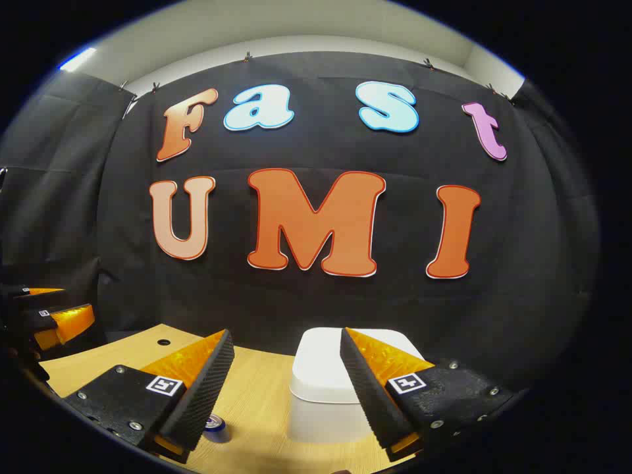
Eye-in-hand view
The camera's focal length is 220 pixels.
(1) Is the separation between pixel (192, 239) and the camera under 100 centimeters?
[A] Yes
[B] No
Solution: [A] Yes
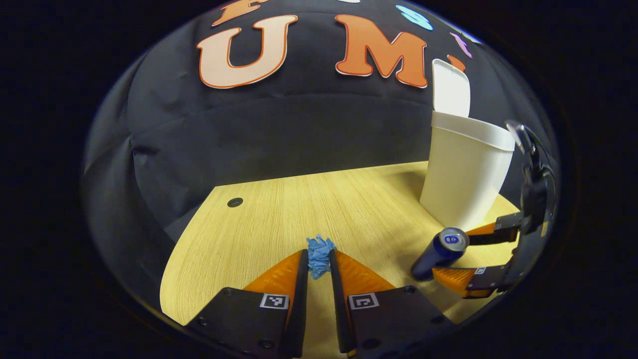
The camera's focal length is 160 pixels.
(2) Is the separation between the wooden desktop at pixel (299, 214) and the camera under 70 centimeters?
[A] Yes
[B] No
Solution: [A] Yes
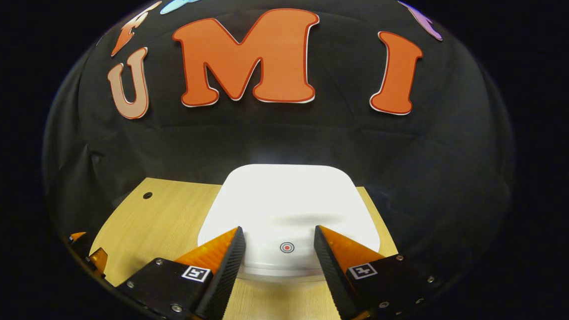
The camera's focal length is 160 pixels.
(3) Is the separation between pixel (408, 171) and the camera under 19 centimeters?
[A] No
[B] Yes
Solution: [A] No
